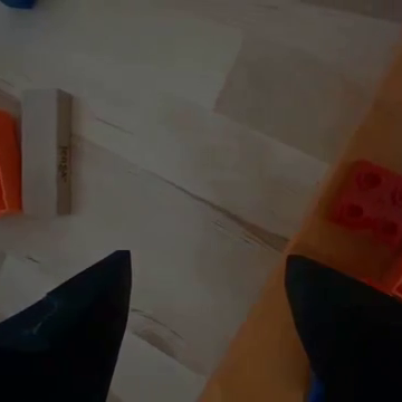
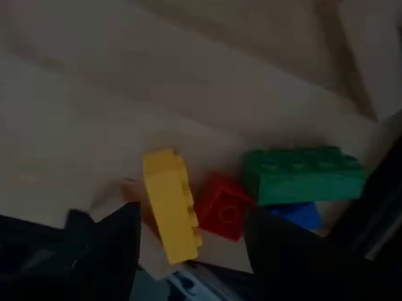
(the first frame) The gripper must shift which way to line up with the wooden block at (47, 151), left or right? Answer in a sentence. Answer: It's left for the wooden block at (47, 151).
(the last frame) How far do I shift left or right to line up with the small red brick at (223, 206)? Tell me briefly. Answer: 0.9 inches to the right or so.
